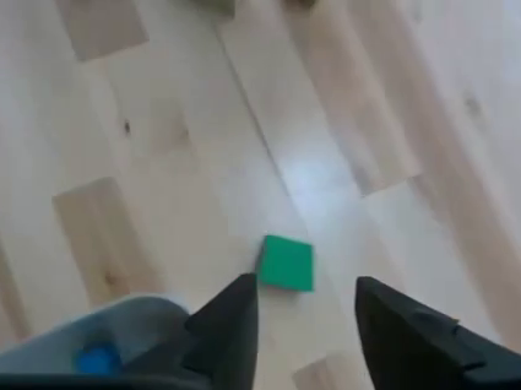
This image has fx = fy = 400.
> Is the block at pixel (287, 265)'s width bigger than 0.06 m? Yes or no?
No
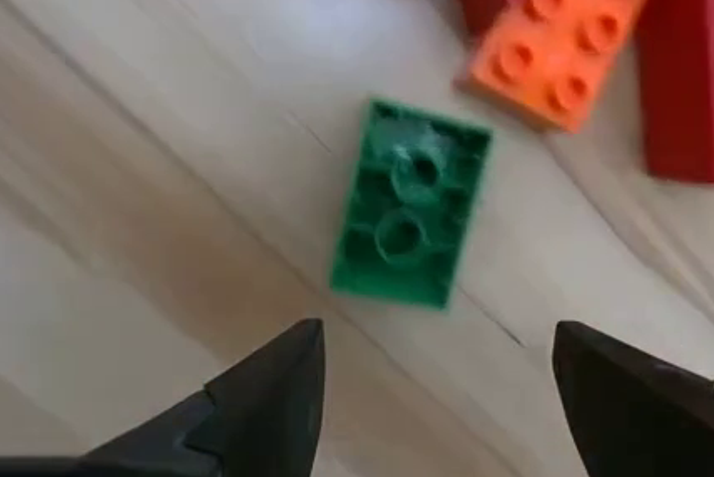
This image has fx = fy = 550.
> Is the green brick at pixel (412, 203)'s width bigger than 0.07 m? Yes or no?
No
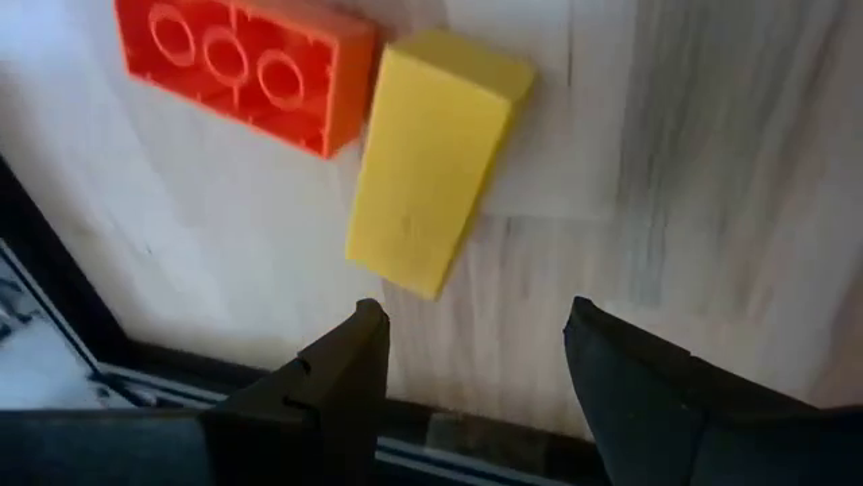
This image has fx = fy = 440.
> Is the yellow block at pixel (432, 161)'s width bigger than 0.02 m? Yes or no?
Yes
